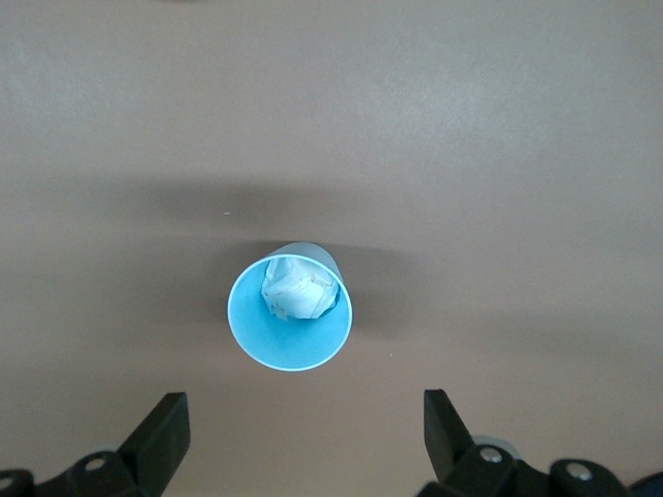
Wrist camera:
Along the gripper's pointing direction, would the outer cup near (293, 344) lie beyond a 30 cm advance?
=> no
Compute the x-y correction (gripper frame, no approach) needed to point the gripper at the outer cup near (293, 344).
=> left by 1.7 cm, then down by 2.0 cm
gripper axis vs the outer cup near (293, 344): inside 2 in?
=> yes
